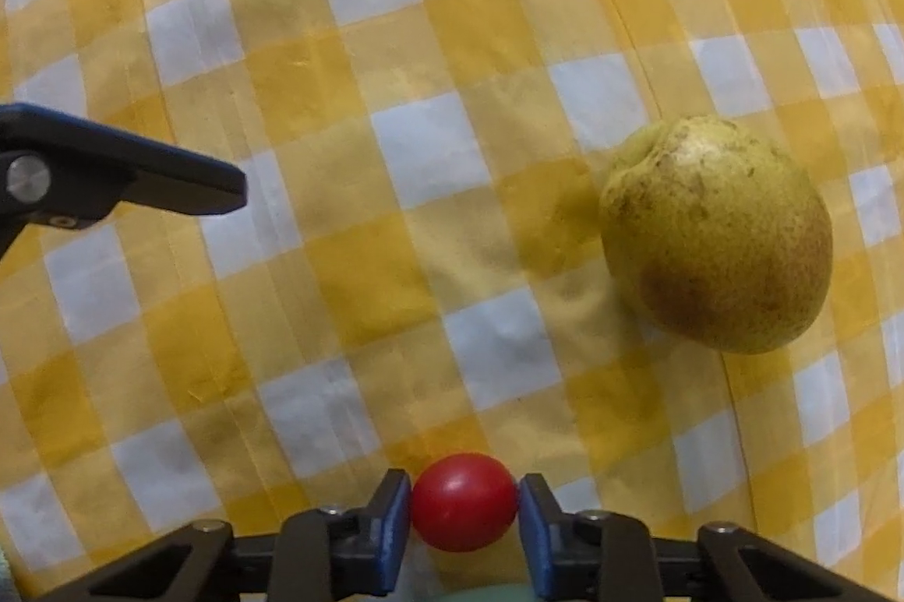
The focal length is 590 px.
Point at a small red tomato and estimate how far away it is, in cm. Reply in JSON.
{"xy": [464, 501], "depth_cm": 13.7}
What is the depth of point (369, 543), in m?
0.098
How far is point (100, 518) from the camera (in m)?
0.154
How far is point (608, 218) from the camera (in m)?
0.141
